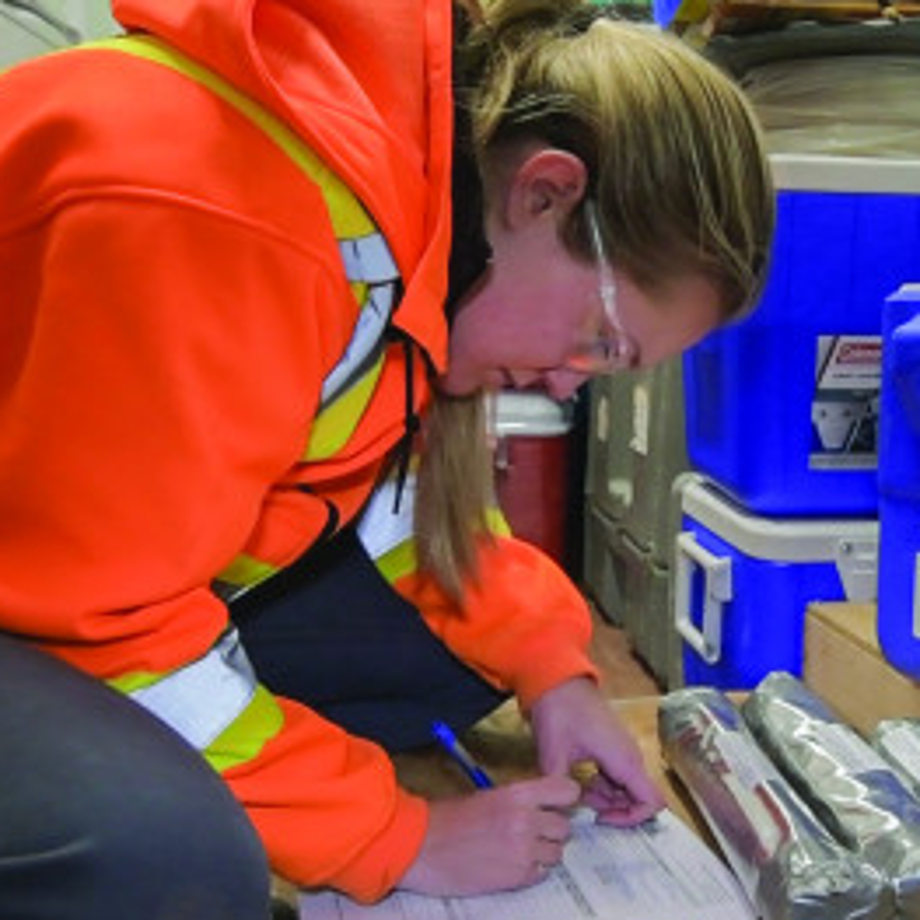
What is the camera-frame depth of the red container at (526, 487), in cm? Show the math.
Opposite edges: (536, 393), (529, 544)
Actual size across the view ≈ 24.7 cm
Apparent size = √((536 − 529)² + (544 − 393)²) = 151 px
Focal length ≈ 1260 px
Depth = focal length × actual size / apparent size = 1260 × 24.7 / 151 = 206.1 cm
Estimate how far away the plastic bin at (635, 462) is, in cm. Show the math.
Opposite edges: (673, 359), (664, 565)
Actual size across the view ≈ 26.3 cm
Apparent size = √((673 − 664)² + (565 − 359)²) = 206 px
Depth = focal length × actual size / apparent size = 1260 × 26.3 / 206 = 160.9 cm
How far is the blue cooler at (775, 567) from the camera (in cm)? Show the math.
Opposite edges: (692, 471), (692, 685)
Actual size across the view ≈ 19.6 cm
Apparent size = 685 − 471 = 214 px
Depth = focal length × actual size / apparent size = 1260 × 19.6 / 214 = 115.4 cm
